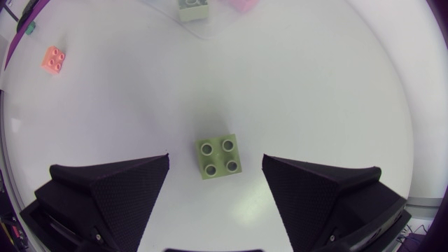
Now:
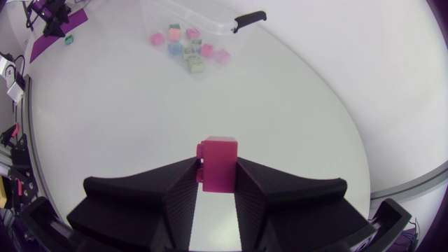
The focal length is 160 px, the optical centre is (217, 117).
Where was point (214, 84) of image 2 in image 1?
[236, 40]
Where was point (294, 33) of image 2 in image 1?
out of view
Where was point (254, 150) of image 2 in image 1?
hidden
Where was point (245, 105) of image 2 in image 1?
[302, 86]
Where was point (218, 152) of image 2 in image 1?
moved
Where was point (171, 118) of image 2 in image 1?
[144, 134]
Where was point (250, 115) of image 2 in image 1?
[312, 108]
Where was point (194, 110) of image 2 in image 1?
[193, 107]
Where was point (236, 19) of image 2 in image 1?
out of view
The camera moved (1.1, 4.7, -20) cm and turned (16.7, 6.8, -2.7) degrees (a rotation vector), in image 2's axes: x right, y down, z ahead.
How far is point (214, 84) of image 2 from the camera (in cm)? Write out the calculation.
Same point in image 1: (236, 40)
Lens distortion: too large to triangulate
Estimated depth ≈ 37.9 cm
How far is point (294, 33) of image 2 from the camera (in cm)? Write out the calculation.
Same point in image 1: out of view, so can't triangulate
Estimated depth ≈ 50.3 cm
